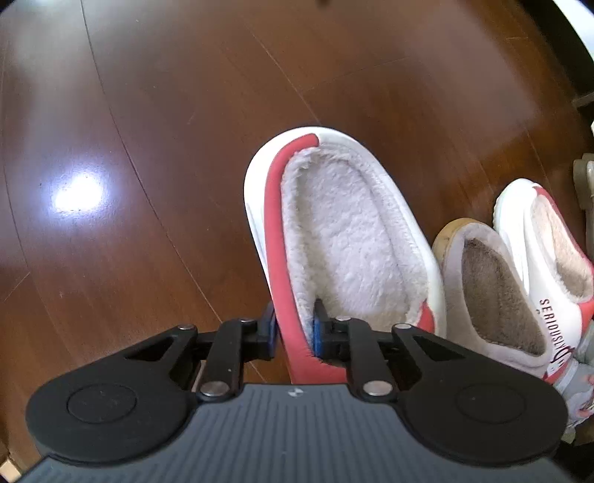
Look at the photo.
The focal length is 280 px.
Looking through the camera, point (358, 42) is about 20.7 cm away.
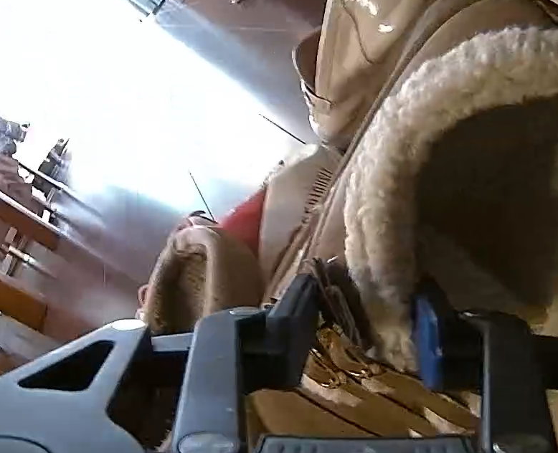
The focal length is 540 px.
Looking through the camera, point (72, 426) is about 6.8 cm away.
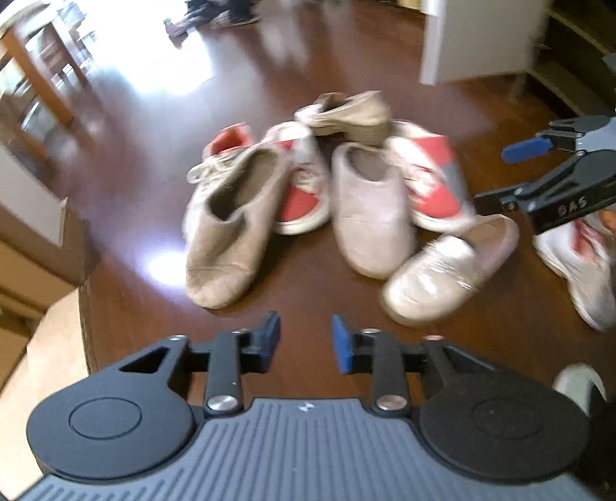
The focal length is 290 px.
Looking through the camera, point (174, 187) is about 55.2 cm away.
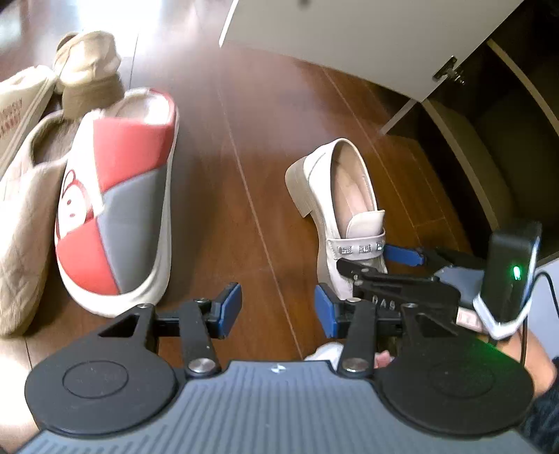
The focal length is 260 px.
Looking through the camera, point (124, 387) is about 4.6 cm away.
